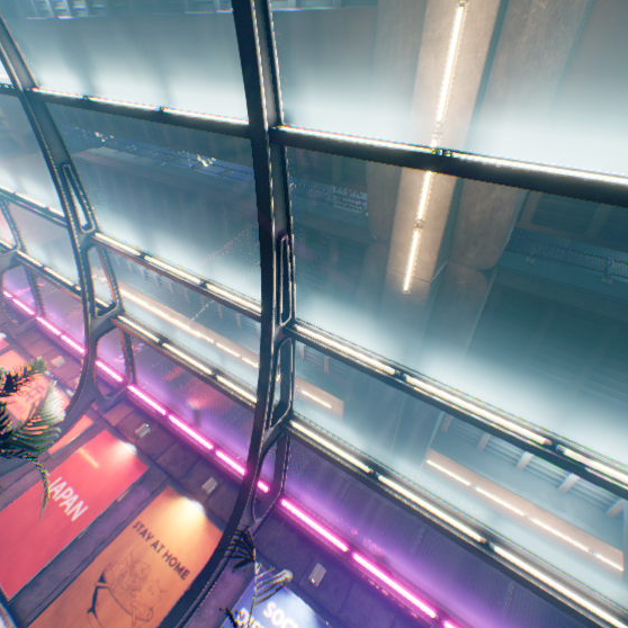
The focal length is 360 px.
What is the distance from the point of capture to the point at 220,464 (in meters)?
11.2

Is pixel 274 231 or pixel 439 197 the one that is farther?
pixel 439 197

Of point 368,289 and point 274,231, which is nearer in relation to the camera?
point 274,231

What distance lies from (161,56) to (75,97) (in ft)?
31.0

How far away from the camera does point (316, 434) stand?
8.60 m

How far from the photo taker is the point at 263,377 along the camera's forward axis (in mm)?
7446

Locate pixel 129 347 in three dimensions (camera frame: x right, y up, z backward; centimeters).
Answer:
(-666, -120, -1287)

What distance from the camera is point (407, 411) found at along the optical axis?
16.1 m

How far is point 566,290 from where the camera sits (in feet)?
42.0

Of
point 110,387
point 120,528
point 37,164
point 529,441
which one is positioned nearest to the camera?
point 529,441

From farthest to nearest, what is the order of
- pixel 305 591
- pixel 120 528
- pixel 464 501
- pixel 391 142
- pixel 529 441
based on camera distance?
pixel 464 501
pixel 120 528
pixel 305 591
pixel 529 441
pixel 391 142

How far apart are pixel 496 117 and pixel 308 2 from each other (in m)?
7.84

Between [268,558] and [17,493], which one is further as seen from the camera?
[17,493]

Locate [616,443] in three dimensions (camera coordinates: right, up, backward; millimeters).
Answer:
(10015, -4308, -12259)

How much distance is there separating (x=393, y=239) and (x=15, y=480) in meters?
14.6

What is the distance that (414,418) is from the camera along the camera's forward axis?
16.1 meters

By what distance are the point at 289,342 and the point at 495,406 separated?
10546 millimetres

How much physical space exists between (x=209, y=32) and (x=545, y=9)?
10576 millimetres

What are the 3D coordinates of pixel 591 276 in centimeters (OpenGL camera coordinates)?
(1015, 139, -1345)

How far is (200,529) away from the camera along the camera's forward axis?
1051cm

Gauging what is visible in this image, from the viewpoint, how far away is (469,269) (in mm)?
11958

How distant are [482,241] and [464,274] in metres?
1.43

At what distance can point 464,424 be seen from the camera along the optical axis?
1794 cm
